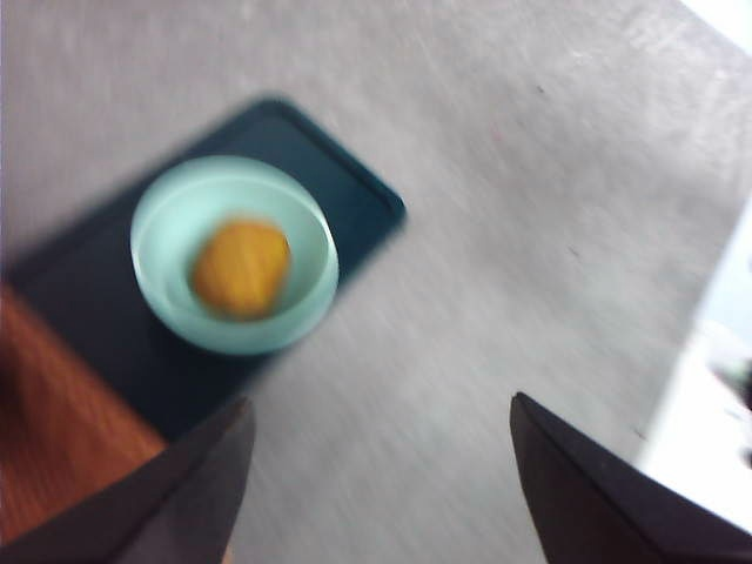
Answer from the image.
left or right to line up w/ the bowl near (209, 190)?
A. left
B. right

A

Along the approach direction, how far must the gripper still advance to reach the bowl?
A. 26.3 centimeters
B. 12.3 centimeters

A

